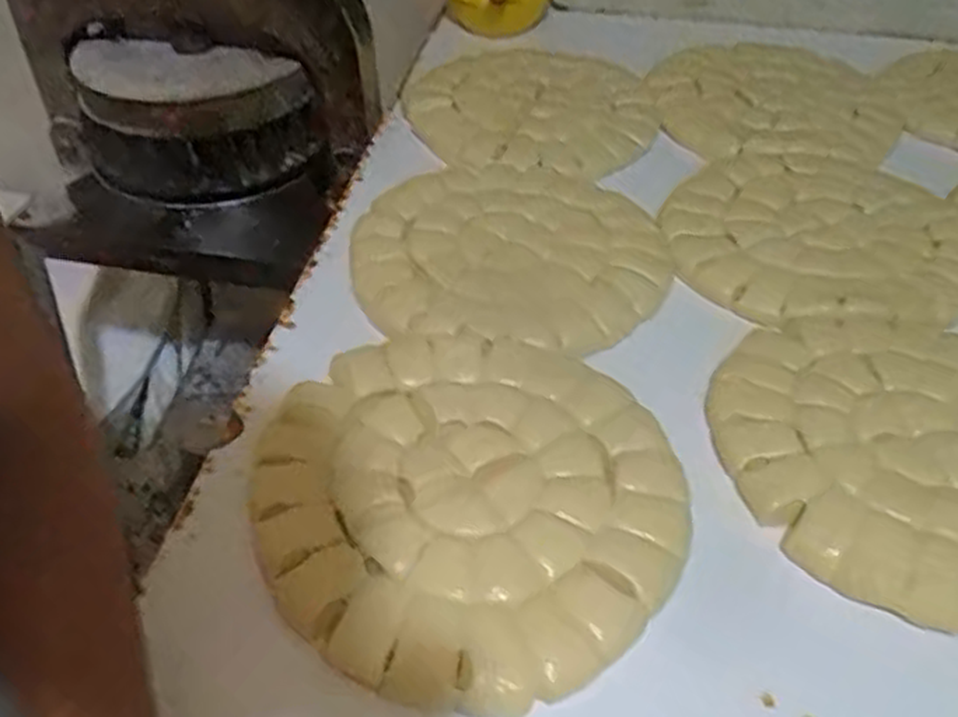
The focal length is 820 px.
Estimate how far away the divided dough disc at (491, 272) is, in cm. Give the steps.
Endpoints: (351, 237), (672, 276)
Real span: about 32.9 cm
Span in the image = sqrt((672 - 351)^2 + (276 - 237)^2) = 323 px
Distance from the camera = focal length * real span / span in the image = 820 * 32.9 / 323 = 83.5 cm
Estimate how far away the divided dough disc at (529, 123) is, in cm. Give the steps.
Endpoints: (402, 99), (658, 123)
Real span: about 32.5 cm
Span in the image = sqrt((658 - 402)^2 + (123 - 99)^2) = 257 px
Distance from the camera = focal length * real span / span in the image = 820 * 32.5 / 257 = 103.7 cm
